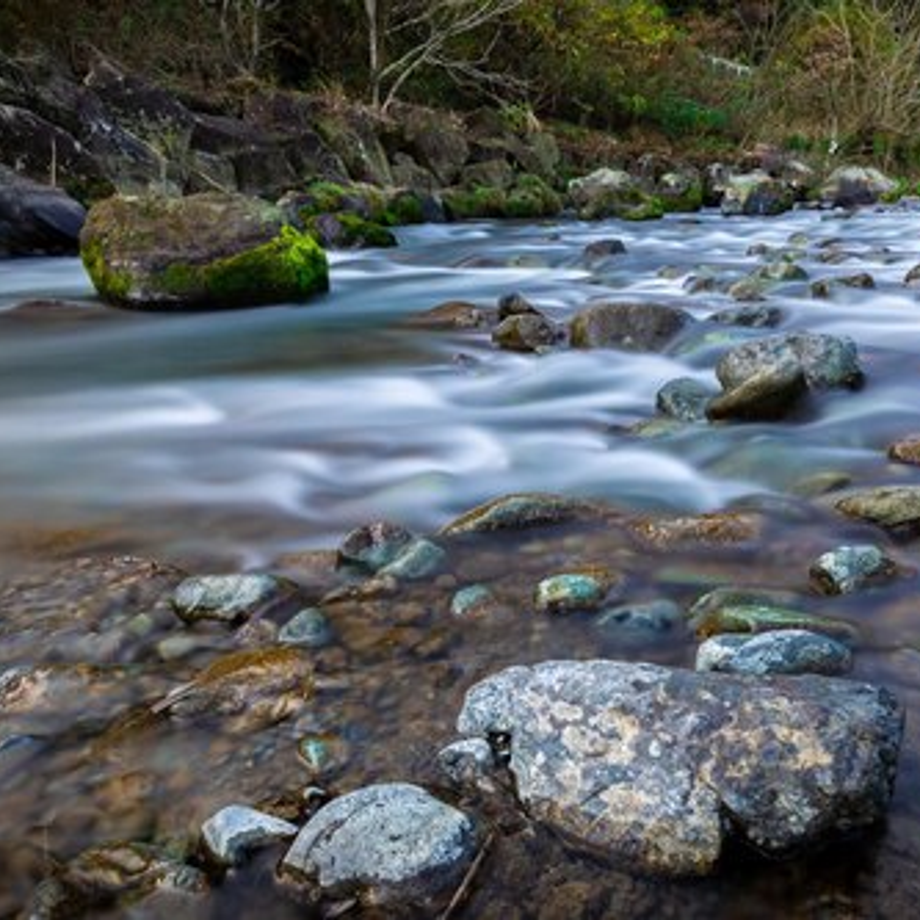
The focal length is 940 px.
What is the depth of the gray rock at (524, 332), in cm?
539.1
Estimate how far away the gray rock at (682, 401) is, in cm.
395.0
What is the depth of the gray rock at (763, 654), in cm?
183.6
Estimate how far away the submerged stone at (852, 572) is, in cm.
228.9
